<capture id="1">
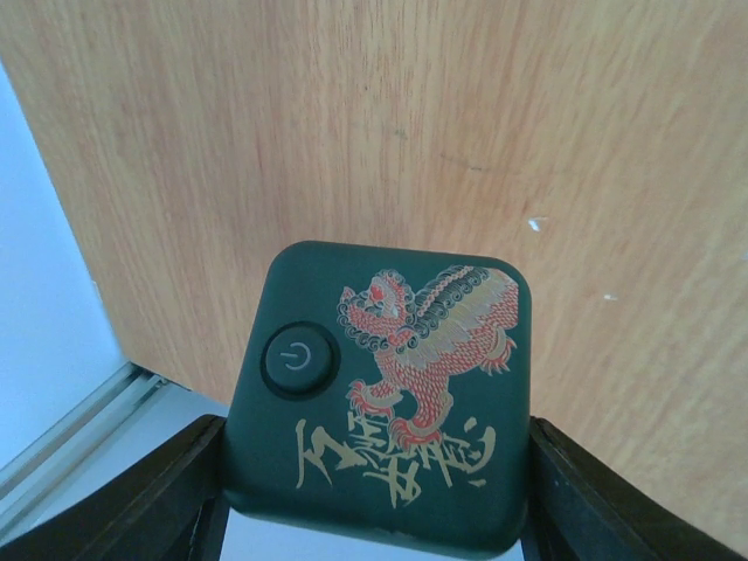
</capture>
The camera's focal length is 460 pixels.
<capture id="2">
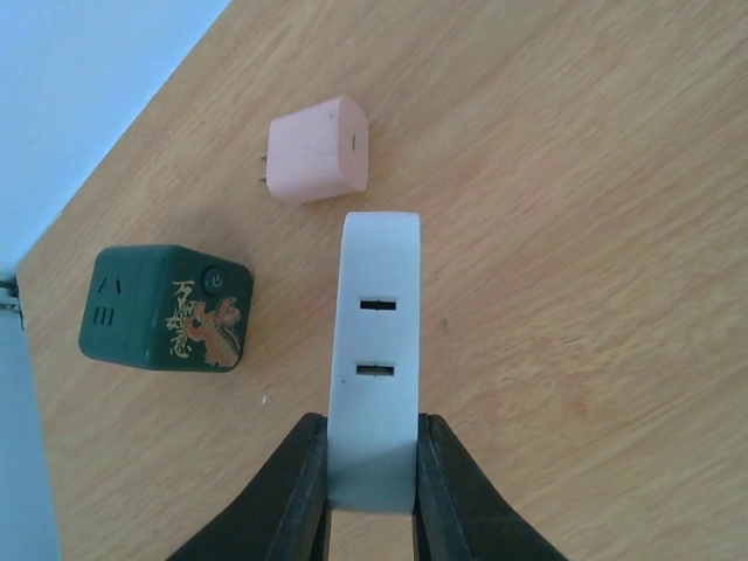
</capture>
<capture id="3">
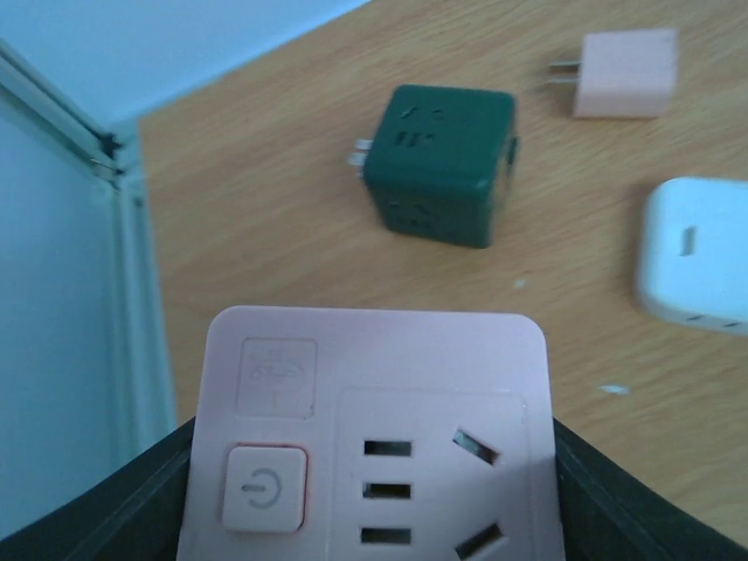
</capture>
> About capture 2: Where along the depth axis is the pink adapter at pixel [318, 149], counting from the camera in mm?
~206 millimeters
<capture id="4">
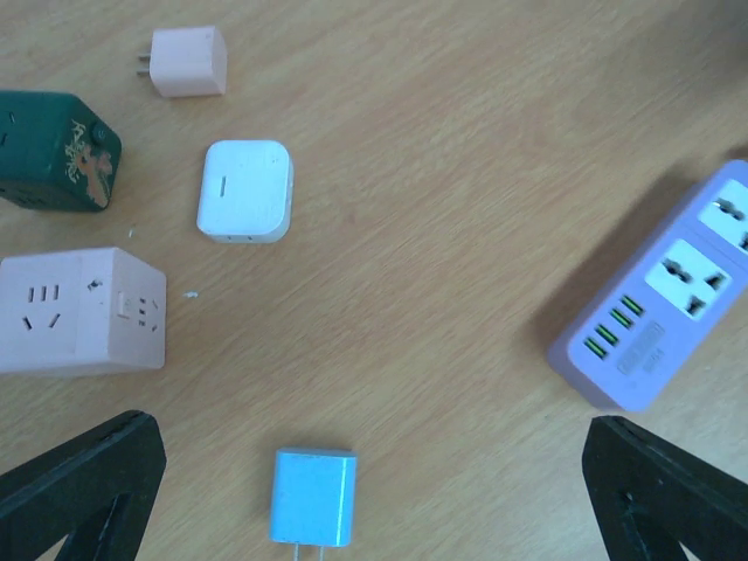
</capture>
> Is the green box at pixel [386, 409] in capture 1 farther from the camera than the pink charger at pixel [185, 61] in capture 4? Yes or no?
No
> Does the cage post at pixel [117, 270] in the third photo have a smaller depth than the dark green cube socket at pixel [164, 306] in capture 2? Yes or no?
No
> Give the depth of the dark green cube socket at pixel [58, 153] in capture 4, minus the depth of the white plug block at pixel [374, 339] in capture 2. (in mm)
165 millimeters
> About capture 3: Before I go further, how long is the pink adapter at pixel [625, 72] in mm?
~68 millimeters
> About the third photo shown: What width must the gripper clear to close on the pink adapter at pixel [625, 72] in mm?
~42 millimeters
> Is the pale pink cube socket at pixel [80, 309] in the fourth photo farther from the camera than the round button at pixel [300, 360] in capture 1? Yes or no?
Yes
